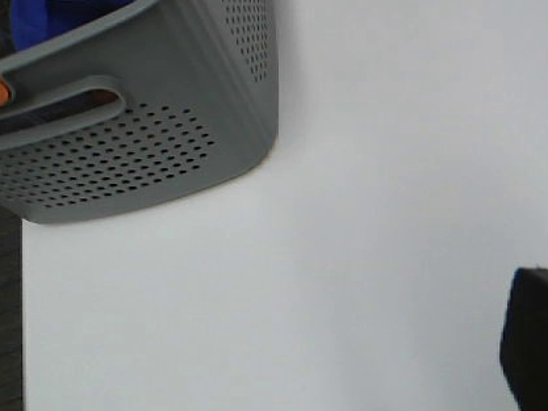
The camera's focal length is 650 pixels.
whats the distance to the grey perforated basket seen at (159, 137) from the gripper fingers
(A) 50 centimetres
(B) 32 centimetres
Answer: B
